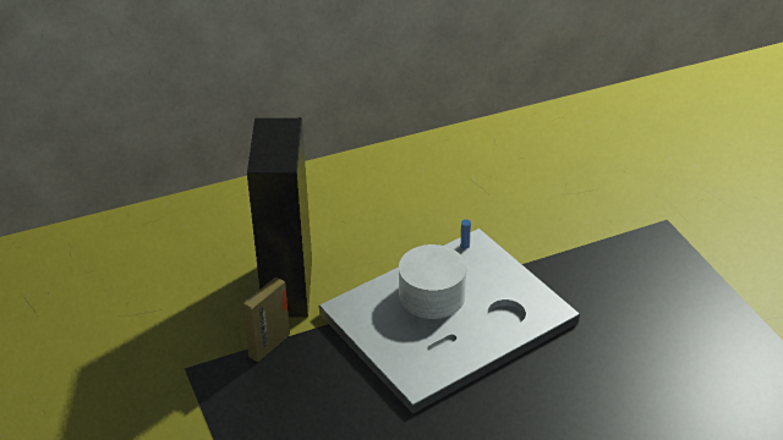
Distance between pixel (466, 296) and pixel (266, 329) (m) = 0.157
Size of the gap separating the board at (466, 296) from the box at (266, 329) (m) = 0.030
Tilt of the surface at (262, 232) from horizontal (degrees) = 90
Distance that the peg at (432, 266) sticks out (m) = 0.030
